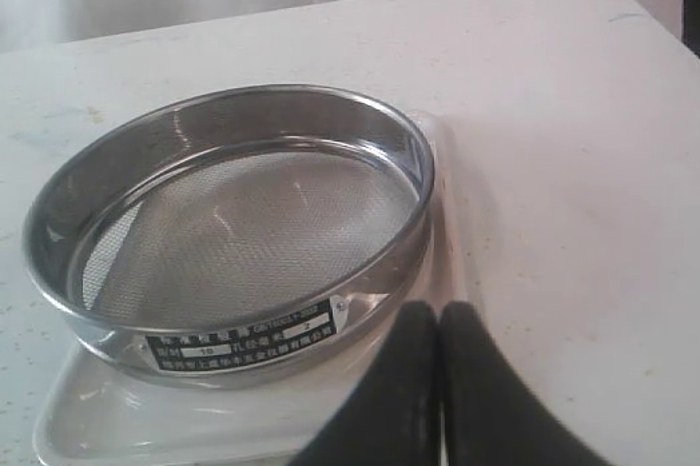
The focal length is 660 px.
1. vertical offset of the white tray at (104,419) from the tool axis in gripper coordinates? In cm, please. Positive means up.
-13.5
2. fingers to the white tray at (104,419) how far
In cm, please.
24.8
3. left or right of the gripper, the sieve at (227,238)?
left
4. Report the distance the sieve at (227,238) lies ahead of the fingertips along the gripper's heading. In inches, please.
10.1
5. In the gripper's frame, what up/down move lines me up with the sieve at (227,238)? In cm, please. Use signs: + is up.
-9.6
